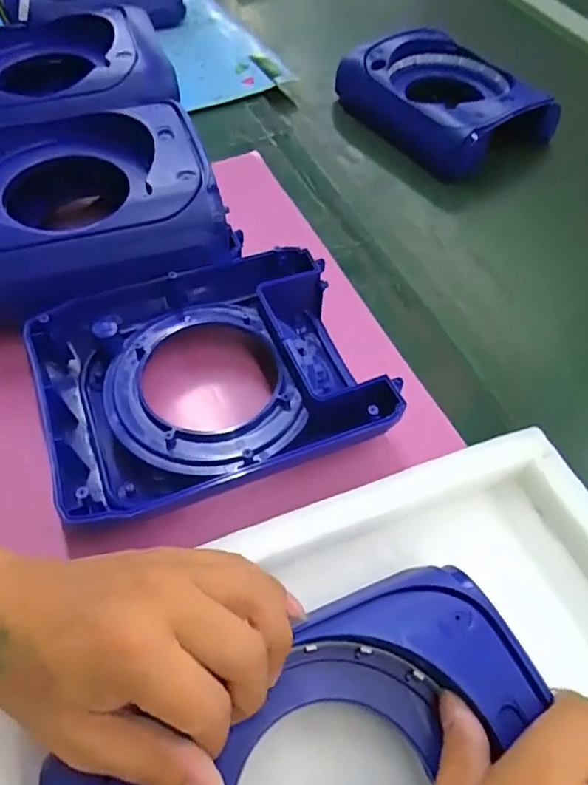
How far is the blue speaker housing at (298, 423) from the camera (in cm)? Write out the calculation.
Edges: (52, 476), (402, 380)
Actual span ≈ 25.8 cm
Apparent span = √((402 - 52)² + (476 - 380)²) = 363 px
Focal length ≈ 560 px
Distance from the camera = focal length · actual span / apparent span = 560 · 25.8 / 363 = 39.8 cm
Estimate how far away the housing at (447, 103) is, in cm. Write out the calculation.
Edges: (373, 41), (546, 143)
Actual span ≈ 24.0 cm
Apparent span = √((546 - 373)² + (143 - 41)²) = 201 px
Distance from the camera = focal length · actual span / apparent span = 560 · 24.0 / 201 = 66.9 cm
